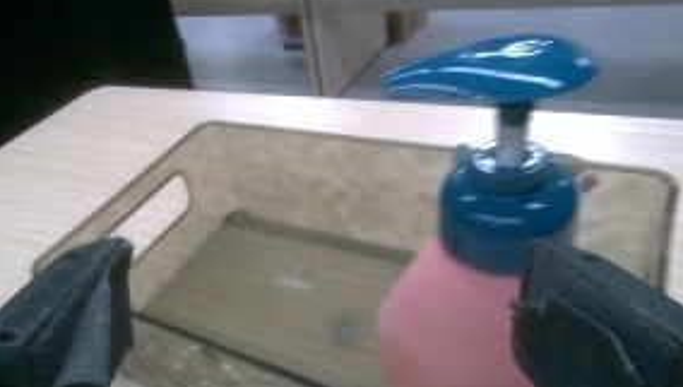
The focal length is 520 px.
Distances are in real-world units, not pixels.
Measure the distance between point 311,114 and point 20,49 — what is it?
0.916m

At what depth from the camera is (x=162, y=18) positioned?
1380 mm

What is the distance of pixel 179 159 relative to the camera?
32.8cm

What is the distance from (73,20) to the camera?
120.7cm

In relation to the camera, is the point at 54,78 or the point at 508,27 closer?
the point at 54,78

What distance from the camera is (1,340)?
5.8cm

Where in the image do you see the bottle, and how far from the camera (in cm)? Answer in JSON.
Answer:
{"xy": [455, 340], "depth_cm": 16.0}

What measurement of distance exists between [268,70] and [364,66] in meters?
0.485

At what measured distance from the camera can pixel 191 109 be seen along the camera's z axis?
1.816 feet

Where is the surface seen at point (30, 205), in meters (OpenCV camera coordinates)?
(-0.280, 0.010, 0.438)

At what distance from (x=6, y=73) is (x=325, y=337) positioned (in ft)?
3.614

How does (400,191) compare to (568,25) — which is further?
(568,25)

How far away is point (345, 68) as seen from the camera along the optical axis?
6.433 ft

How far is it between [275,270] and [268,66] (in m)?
2.144

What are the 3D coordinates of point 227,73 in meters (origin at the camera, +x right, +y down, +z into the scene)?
(-0.529, -0.549, 2.388)

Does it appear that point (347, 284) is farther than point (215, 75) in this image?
No

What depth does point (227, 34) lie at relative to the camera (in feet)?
9.201

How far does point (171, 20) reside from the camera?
1421 mm
